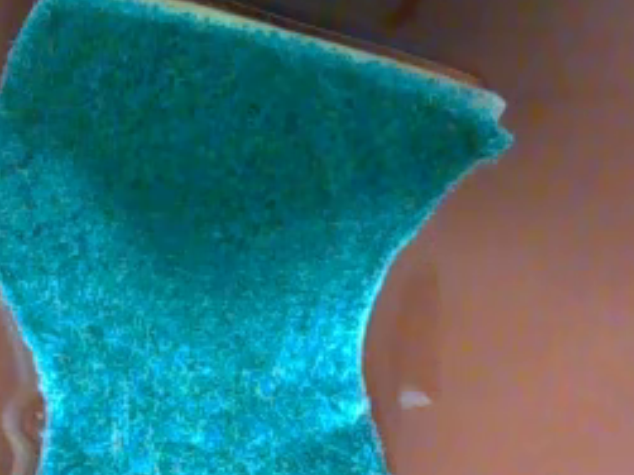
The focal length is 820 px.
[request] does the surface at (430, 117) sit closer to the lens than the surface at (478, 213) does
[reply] Yes.
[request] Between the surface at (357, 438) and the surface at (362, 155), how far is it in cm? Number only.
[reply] 4.4
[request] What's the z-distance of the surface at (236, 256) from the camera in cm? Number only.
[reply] 11.9
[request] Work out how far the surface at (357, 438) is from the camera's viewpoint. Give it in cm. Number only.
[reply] 12.9
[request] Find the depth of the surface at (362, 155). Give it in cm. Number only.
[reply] 11.8
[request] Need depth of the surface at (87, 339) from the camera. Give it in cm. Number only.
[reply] 12.0
